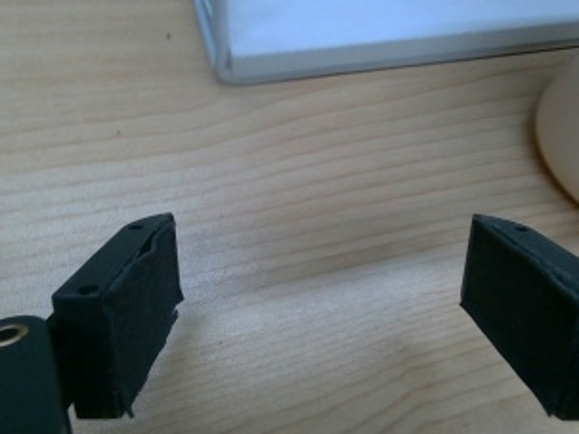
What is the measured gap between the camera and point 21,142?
0.448 feet

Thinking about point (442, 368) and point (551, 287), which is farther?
point (442, 368)

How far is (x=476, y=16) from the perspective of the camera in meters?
0.172

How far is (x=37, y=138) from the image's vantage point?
0.452ft

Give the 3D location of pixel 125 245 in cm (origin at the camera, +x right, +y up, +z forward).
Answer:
(-3.2, -0.5, 7.9)

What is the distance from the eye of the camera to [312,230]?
0.427 feet

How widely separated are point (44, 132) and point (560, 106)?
17.7 cm

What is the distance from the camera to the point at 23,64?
155mm

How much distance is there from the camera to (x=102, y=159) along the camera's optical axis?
0.136 metres

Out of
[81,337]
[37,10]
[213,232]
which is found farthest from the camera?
[37,10]

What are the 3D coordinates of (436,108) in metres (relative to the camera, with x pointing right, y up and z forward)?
(0.058, 0.043, 0.164)

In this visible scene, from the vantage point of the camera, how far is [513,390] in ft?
0.362

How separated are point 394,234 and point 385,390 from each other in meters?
0.047

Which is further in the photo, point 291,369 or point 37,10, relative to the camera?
point 37,10

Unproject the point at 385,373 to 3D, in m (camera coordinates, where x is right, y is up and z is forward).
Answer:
(0.025, -0.041, 0.110)

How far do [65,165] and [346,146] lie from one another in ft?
0.313

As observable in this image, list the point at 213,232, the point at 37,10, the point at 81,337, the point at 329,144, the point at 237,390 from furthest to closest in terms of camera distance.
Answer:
the point at 37,10 → the point at 329,144 → the point at 213,232 → the point at 237,390 → the point at 81,337

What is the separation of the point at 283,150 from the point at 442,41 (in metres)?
0.081

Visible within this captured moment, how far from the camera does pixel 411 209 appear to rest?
13.8 cm

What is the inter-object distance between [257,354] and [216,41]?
0.108 meters

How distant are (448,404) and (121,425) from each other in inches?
3.21

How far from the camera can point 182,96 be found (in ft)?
0.505

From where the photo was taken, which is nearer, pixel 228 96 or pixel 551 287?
pixel 551 287
